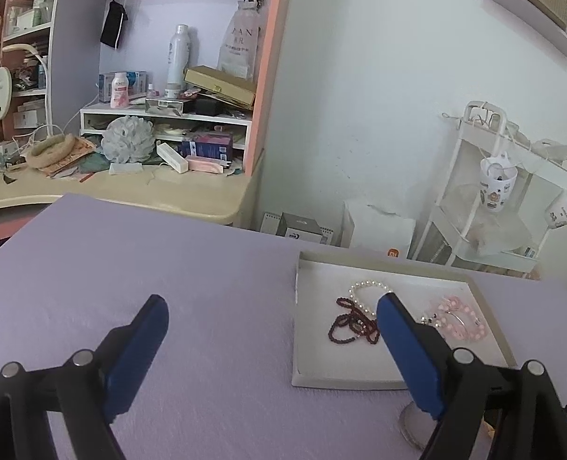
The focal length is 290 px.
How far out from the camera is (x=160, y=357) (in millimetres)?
244

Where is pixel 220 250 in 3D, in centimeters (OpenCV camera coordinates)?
(-8.9, 3.0, 39.9)

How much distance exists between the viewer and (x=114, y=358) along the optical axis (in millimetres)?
67

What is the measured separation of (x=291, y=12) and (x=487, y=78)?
0.655m

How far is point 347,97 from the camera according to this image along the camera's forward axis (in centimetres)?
77.1

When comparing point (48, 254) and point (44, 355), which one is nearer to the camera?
point (44, 355)

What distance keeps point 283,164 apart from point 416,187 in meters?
0.454

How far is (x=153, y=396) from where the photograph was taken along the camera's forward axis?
208 millimetres

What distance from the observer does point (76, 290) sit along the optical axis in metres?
0.278

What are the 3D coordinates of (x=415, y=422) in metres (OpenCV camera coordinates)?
(0.134, 0.194, 0.222)

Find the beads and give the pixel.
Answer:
[350, 327]

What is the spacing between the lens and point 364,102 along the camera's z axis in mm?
772

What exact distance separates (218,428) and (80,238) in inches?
12.98

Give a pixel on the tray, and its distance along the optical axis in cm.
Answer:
(322, 379), 23.6 cm

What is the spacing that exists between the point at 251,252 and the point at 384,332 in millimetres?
318

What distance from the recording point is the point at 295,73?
0.743 meters

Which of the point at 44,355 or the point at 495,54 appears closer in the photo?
the point at 44,355

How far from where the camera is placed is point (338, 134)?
0.833m

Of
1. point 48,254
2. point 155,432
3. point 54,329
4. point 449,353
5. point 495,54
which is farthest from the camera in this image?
point 495,54
